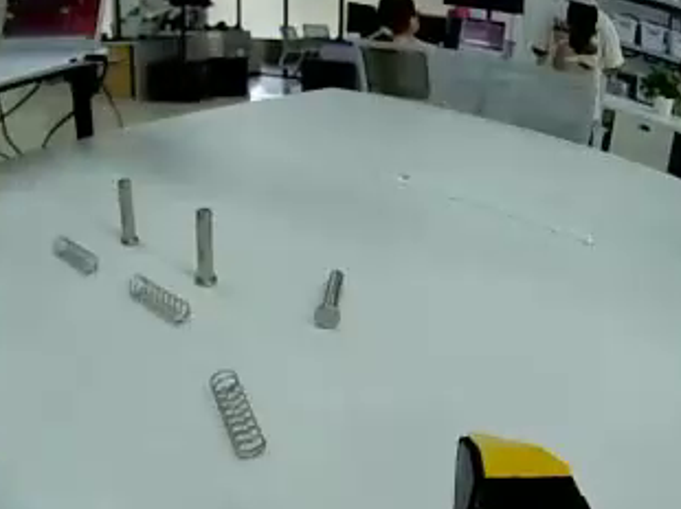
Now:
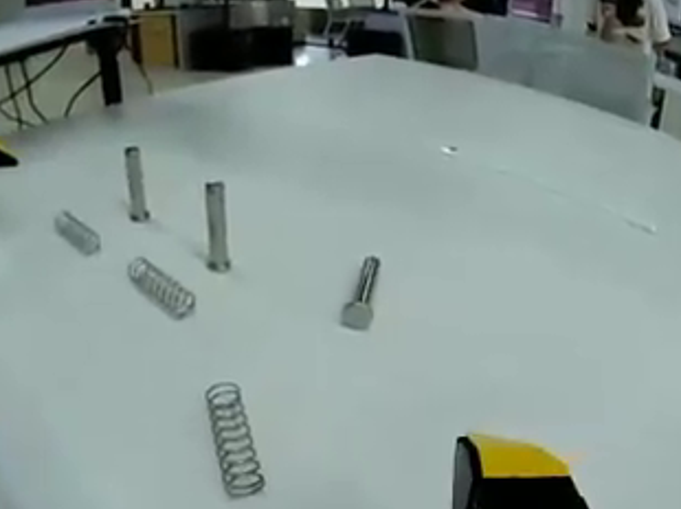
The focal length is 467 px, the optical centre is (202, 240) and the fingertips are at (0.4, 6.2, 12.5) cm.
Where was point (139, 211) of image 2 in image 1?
[129, 236]
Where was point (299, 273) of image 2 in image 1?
[277, 286]
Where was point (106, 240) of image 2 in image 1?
[103, 261]
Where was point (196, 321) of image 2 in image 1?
[192, 326]
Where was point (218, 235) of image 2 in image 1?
[206, 255]
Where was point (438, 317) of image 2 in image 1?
[400, 322]
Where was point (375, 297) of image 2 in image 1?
[341, 301]
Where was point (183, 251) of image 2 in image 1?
[172, 269]
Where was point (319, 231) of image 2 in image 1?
[289, 251]
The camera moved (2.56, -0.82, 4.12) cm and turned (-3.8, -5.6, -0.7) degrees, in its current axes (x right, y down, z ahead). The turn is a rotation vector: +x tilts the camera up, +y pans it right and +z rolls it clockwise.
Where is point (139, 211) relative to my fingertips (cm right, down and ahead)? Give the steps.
Match in image 1: (129, 236)
Lens distortion: small
With the camera's turn undone = (129, 236) rotated by (3.8, 5.6, 0.7) degrees = (175, 205)
Disparity in x = 175 - 139 = 36 px
Pixels from centre = 175 - 202 = -27 px
Depth = (focal length * move right - pixels from centre * move ahead) / disparity = (467 * 2.56 - (-27) * 4.12) / 36 = (1195.52 - (-111.24)) / 36 = 1306.76 / 36 = 36.3 cm
Right of the camera = (x - centre x) * depth / focal length = (139 - 202) * 36.3 / 467 = -4.9 cm
Down from the camera = (y - centre y) * depth / focal length = (211 - 240) * 36.3 / 467 = -2.3 cm
From the fingertips = (right, down, depth) - fingertips = (-4.9, -2.3, 36.3) - (0.4, 6.2, 12.5) = (-5.3, -8.5, 23.8) cm
Between the fingers? no
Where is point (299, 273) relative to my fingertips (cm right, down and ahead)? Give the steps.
Match in image 1: (277, 286)
Lens distortion: small
With the camera's turn undone = (277, 286) rotated by (3.8, 5.6, 0.7) degrees = (324, 257)
Disparity in x = 324 - 299 = 25 px
Pixels from centre = 324 - 202 = 122 px
Depth = (focal length * move right - pixels from centre * move ahead) / disparity = (467 * 2.56 - 122 * 4.12) / 25 = (1195.52 - 502.64) / 25 = 692.88 / 25 = 27.7 cm
Right of the camera = (x - centre x) * depth / focal length = (299 - 202) * 27.7 / 467 = 5.8 cm
Down from the camera = (y - centre y) * depth / focal length = (273 - 240) * 27.7 / 467 = 2.0 cm
From the fingertips = (right, down, depth) - fingertips = (5.8, 2.0, 27.7) - (0.4, 6.2, 12.5) = (5.4, -4.2, 15.2) cm
Between the fingers? no
